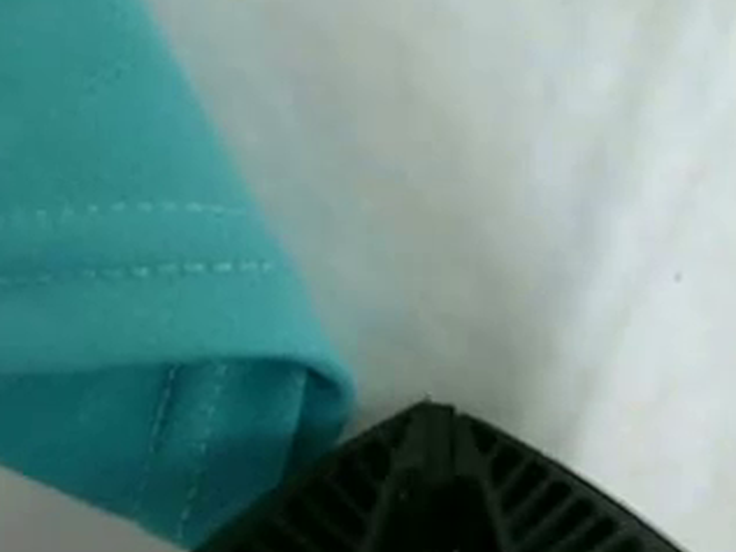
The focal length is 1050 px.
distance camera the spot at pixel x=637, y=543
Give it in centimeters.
The spot at pixel x=637, y=543 sits about 9.7 cm away.
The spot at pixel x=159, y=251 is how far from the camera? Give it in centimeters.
Its depth is about 12.2 cm.
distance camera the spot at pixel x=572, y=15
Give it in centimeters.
Close to 11.9 cm.
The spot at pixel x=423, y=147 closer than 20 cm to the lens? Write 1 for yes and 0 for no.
1
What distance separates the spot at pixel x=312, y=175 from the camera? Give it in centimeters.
Its depth is about 13.3 cm.
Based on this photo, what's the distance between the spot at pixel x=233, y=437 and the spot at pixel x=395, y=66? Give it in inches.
~1.9 in
